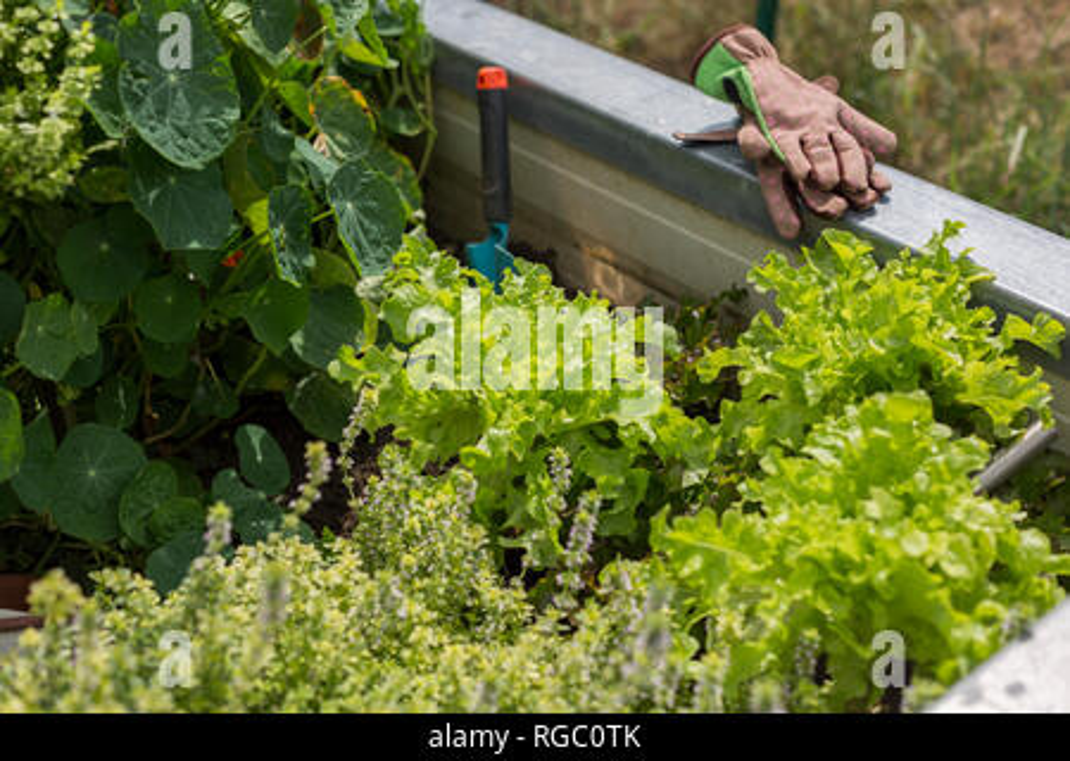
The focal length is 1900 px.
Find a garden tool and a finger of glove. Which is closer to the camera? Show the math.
Garden tool: pixel (493, 177), depth ≈ 160.1 cm
Finger of glove: pixel (778, 198), depth ≈ 143.4 cm
Comparison: 143.4 < 160.1
Answer: finger of glove
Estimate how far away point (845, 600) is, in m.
1.128
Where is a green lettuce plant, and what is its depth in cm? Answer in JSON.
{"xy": [529, 403], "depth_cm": 128.3}
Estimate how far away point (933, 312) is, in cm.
129.1
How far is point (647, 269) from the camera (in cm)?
159.9
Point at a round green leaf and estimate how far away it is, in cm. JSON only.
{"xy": [93, 481], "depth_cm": 139.1}
